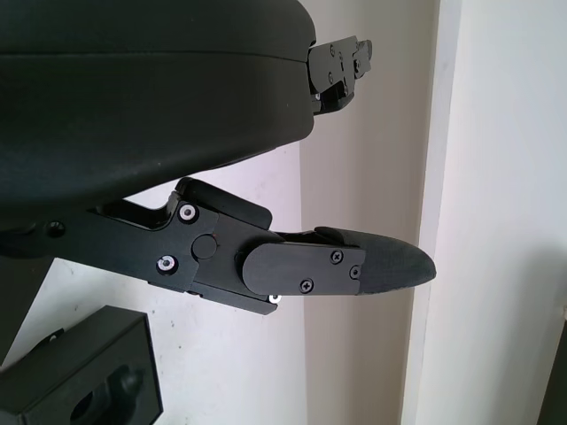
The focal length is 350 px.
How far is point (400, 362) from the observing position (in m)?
0.603

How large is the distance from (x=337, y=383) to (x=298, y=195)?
1.260ft

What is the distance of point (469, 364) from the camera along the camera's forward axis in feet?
1.972

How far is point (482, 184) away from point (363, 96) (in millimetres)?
210

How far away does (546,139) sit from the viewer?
451 mm

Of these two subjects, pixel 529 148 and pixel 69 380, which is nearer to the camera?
pixel 69 380

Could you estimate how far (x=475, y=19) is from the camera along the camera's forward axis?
420 mm

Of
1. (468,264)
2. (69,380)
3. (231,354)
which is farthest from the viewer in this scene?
(468,264)

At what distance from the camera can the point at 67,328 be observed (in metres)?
0.207

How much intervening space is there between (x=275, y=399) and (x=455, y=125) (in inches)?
18.81

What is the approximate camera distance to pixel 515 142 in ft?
1.507

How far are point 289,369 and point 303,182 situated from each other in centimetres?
30.8

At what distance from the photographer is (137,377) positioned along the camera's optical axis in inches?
8.45

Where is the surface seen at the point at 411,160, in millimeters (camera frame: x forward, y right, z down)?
(477, 177, -67)

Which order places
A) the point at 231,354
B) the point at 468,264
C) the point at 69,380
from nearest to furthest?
the point at 69,380
the point at 231,354
the point at 468,264

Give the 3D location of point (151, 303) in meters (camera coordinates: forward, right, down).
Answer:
(0.269, -0.102, 0.073)

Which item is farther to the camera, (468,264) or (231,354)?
(468,264)

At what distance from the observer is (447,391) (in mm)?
631

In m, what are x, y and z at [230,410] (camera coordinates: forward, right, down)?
(0.402, -0.061, 0.235)

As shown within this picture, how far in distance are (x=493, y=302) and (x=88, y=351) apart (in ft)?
1.891

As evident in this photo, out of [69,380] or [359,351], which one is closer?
[69,380]

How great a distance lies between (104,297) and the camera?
9.04 inches

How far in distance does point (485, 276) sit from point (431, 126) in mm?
266
